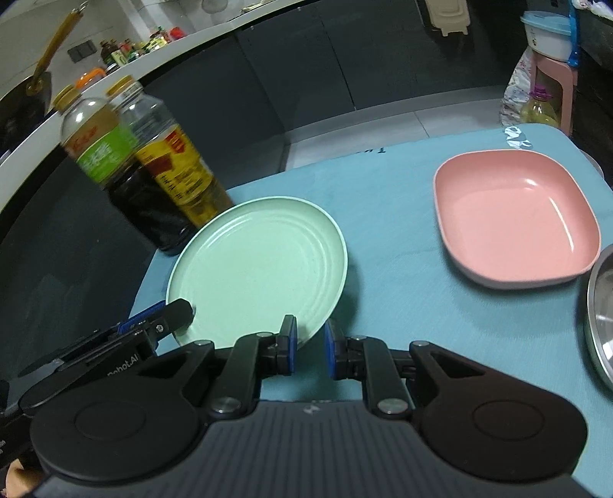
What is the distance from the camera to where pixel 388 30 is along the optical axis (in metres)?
0.912

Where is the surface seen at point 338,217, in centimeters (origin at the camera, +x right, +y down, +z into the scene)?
(2.9, -3.5, 27.0)

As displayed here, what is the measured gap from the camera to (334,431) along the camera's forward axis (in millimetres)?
48

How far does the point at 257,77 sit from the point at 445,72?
891 mm

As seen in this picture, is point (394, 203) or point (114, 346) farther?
point (394, 203)

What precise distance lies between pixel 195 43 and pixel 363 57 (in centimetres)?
74.0

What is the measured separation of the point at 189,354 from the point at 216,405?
0.030 metres

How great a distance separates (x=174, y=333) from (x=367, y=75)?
133.0 centimetres

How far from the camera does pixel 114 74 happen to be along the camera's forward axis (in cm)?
38.1

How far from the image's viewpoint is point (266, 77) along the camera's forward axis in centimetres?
114.1

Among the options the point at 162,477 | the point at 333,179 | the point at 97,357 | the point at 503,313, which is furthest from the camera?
the point at 333,179

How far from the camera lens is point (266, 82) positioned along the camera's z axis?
3.810 feet

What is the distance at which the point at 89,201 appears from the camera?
0.365 meters

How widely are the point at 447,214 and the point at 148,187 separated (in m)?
0.301

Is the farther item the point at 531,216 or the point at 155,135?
the point at 155,135

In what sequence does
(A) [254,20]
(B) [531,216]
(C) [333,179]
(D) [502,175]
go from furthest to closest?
(A) [254,20] → (C) [333,179] → (D) [502,175] → (B) [531,216]

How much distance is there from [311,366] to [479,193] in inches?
7.94

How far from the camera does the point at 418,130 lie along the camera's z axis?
3.767ft

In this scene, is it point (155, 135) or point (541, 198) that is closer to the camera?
point (541, 198)

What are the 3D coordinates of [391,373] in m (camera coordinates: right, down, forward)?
(0.023, 0.033, 0.071)

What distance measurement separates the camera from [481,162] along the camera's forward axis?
0.698 feet

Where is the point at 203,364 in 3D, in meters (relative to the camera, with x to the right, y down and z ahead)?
(-0.032, 0.033, 0.078)

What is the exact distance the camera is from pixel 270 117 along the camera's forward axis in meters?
1.220
